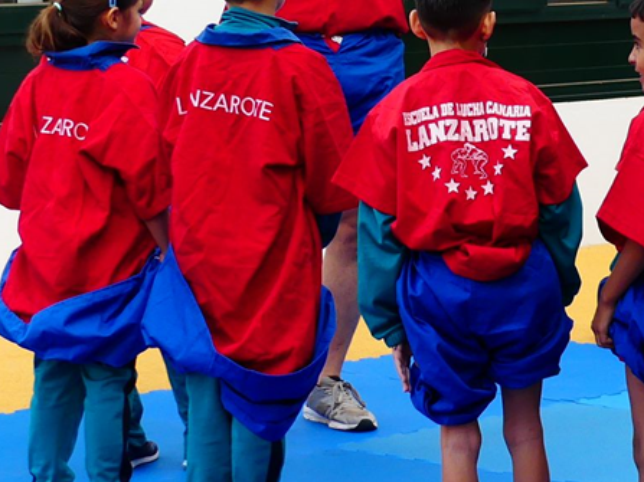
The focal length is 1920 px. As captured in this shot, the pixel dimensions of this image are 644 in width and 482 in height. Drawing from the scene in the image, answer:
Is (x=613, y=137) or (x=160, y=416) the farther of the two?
(x=613, y=137)

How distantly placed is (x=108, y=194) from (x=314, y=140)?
60 centimetres

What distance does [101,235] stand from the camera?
4.83 meters

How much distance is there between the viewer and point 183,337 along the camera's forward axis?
456 cm

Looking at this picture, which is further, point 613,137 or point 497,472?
point 613,137

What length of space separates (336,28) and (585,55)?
392 centimetres

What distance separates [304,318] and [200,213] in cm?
35

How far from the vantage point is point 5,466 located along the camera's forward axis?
5.67 meters

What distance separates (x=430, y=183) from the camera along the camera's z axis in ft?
13.2

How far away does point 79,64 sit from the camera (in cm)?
483

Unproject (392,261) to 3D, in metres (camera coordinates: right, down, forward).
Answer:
(0.15, 0.04, 4.12)

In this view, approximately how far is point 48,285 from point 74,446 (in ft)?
2.37

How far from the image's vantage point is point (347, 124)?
458cm

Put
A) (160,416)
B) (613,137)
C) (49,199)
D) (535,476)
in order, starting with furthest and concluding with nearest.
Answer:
(613,137), (160,416), (49,199), (535,476)

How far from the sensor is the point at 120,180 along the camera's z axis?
481cm

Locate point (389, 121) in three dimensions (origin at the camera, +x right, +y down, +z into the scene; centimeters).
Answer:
(14, -25, 407)

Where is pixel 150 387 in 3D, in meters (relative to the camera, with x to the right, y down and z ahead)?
(-0.59, 0.51, 6.75)

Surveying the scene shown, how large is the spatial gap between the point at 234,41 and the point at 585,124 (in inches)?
207

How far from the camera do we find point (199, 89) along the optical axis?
451 cm

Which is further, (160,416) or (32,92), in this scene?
(160,416)

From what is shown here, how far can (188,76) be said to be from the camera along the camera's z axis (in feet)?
14.9

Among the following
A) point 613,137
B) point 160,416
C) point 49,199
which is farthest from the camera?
point 613,137

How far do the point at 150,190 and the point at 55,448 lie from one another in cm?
71
